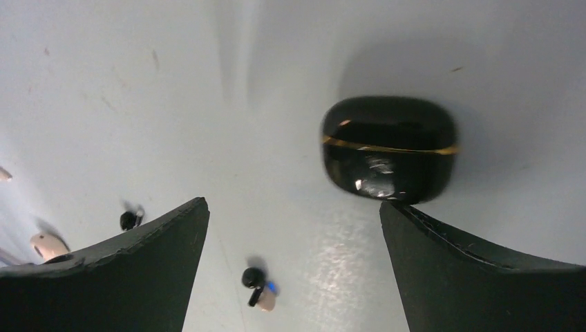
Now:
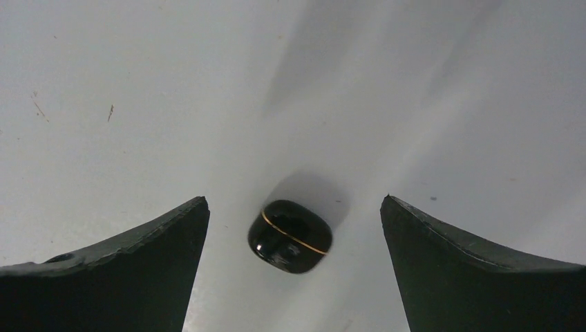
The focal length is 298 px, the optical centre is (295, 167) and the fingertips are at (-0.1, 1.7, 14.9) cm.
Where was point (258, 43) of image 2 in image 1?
out of view
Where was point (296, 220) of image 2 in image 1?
[377, 120]
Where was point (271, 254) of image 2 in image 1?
[353, 184]
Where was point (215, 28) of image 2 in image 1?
out of view
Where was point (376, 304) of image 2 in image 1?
out of view
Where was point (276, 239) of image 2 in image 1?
[350, 162]
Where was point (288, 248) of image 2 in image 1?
[372, 168]
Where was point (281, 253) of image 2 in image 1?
[370, 178]
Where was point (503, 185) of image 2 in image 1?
out of view
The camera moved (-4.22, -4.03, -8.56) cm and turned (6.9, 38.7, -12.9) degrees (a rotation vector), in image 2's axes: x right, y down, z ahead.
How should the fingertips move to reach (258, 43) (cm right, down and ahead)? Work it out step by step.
Match in image 1: out of view, so can't triangulate
Depth ≈ 16.5 cm
Right of the camera = (x − centre x) × depth / focal length = (258 − 295) × 16.5 / 298 = -2.0 cm
Down from the camera = (y − centre y) × depth / focal length = (43 − 167) × 16.5 / 298 = -6.9 cm
From the fingertips = (right, down, depth) − fingertips = (-2.0, -6.9, 16.5) − (-0.1, 1.7, 14.9) = (-1.9, -8.6, 1.6) cm
If I closed now, would that point be between the fingertips? no
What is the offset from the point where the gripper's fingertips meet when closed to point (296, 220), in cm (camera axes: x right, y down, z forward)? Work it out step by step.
Match in image 1: (377, 120)
Lens distortion: small
With the camera's turn undone = (377, 120) rotated by (-6.9, -38.7, 12.9) degrees = (173, 152)
Disparity in x = 173 − 296 = -123 px
Pixels from centre = 173 − 295 = -122 px
Depth = (focal length × move right − pixels from centre × move ahead) / disparity = (298 × (-4.22) − (-122) × (-8.56)) / (-123) = (-1257.56 − 1044.32) / (-123) = -2301.88 / (-123) = 18.7 cm
Right of the camera = (x − centre x) × depth / focal length = (296 − 295) × 18.7 / 298 = 0.1 cm
Down from the camera = (y − centre y) × depth / focal length = (220 − 167) × 18.7 / 298 = 3.3 cm
From the fingertips = (right, down, depth) − fingertips = (0.1, 3.3, 18.7) − (-0.1, 1.7, 14.9) = (0.2, 1.6, 3.8) cm
If I closed now, would that point be between the fingertips? no
